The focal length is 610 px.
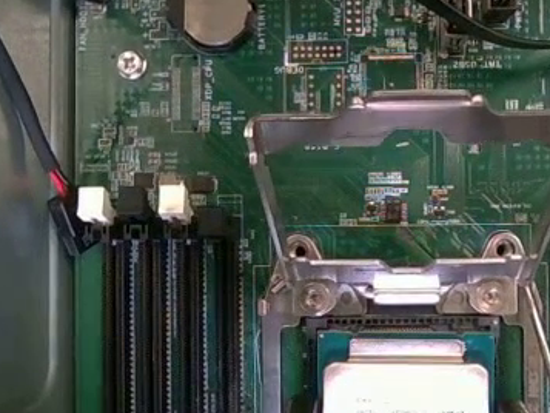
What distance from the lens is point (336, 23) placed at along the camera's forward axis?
17.1 centimetres

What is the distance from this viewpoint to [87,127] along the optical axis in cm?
18.1

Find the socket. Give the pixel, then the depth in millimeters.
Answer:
(402, 292), 156 millimeters

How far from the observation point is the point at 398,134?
16.6cm

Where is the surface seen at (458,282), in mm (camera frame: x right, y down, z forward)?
(48, 20, 155)

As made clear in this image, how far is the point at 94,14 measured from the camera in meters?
0.183

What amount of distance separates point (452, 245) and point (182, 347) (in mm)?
79

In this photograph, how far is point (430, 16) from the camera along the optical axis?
167 mm

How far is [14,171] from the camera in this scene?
158mm

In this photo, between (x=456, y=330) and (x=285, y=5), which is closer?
(x=456, y=330)

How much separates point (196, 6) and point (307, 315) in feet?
0.292

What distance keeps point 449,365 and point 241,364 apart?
0.192ft

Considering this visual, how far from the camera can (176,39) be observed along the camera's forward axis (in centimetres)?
17.8

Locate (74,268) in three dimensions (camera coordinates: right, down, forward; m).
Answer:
(-0.055, 0.018, 0.176)

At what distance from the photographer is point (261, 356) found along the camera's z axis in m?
0.166

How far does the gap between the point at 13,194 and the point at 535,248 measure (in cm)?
13.2
